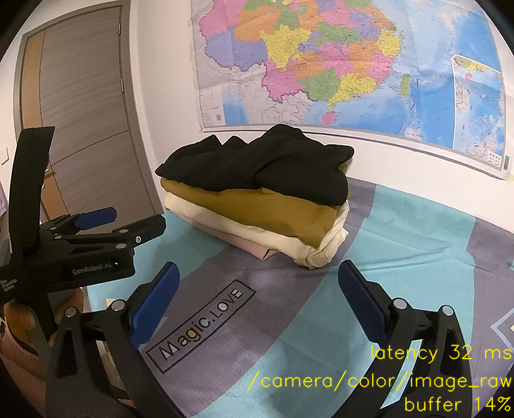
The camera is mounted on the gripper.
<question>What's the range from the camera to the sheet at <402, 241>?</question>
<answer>270 mm.</answer>
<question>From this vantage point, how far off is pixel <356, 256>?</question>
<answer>261 mm.</answer>
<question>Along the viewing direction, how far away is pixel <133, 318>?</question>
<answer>58 mm.</answer>
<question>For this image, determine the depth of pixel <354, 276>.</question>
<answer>91 mm.</answer>
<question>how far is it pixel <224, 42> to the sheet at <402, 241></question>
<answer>648 mm.</answer>
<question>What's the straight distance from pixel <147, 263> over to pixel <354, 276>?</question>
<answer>320 mm.</answer>
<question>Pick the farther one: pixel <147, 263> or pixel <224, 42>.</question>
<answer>Pixel <224, 42>.</answer>
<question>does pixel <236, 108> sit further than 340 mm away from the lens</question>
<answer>Yes.</answer>
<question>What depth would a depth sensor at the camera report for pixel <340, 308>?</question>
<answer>195 mm.</answer>
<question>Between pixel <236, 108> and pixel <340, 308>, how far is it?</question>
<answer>545 mm.</answer>
